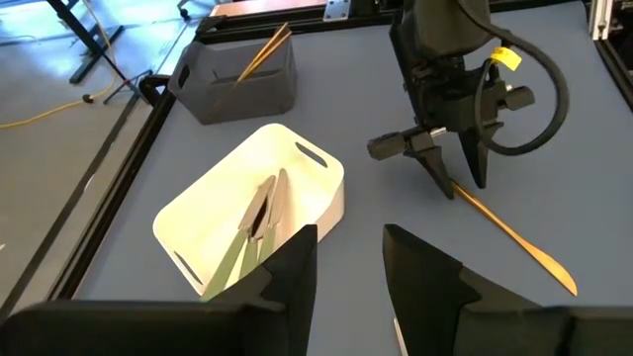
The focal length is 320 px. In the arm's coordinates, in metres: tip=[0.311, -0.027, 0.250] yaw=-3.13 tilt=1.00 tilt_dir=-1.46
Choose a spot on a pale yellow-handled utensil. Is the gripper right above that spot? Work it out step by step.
Pale yellow-handled utensil: at (548, 262)
Going straight down, the gripper lands: below the picture
Gap right in the picture ≈ 0.188 m
Gap up in the picture ≈ 0.080 m
Picture right, in the arm's axes = (cos(yaw), sin(yaw)) = (cos(-3.13), sin(-3.13)) = (-1.000, -0.012)
Picture up, in the arm's axes = (-sin(yaw), cos(yaw)) = (0.012, -1.000)
Move = gap right * picture right + gap up * picture up = 0.188 * (-1.000, -0.012) + 0.080 * (0.012, -1.000) = (-0.187, -0.082) m
Target = tip + move = (0.311, -0.027) + (-0.187, -0.082) = (0.124, -0.109) m
Distance to move = sqrt((-0.187)^2 + (-0.082)^2) = 0.204 m
Lined up (within 0.02 m)? 0.204 >= 0.02, so no
